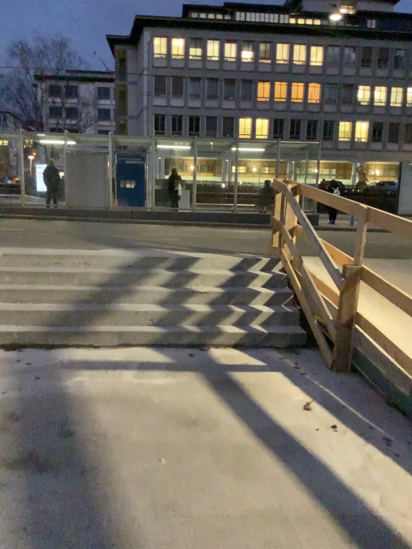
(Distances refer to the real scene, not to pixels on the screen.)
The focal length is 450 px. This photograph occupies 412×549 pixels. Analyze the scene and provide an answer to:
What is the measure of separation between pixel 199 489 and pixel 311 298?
2882 millimetres

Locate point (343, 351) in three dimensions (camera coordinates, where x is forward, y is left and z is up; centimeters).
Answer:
(417, -127, -76)

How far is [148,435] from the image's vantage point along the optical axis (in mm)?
2941

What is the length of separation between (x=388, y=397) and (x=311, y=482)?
1.40m

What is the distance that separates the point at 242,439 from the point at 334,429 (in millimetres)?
674

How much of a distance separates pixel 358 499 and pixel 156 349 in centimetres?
273

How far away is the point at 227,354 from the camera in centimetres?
468

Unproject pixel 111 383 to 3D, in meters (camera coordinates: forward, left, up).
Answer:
(3.79, 0.78, -0.96)

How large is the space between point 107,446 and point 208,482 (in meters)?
0.71

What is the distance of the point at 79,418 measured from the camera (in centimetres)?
314

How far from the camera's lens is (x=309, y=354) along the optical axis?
4742 mm

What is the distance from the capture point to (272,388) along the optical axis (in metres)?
3.83

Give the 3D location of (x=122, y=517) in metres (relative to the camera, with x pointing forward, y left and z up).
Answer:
(2.14, 0.39, -1.17)

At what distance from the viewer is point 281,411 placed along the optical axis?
3.38 meters

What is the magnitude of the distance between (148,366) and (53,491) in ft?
6.32

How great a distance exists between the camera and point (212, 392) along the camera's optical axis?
3695 millimetres

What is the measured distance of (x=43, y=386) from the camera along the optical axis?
3.69m

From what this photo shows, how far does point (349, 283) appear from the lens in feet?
13.2
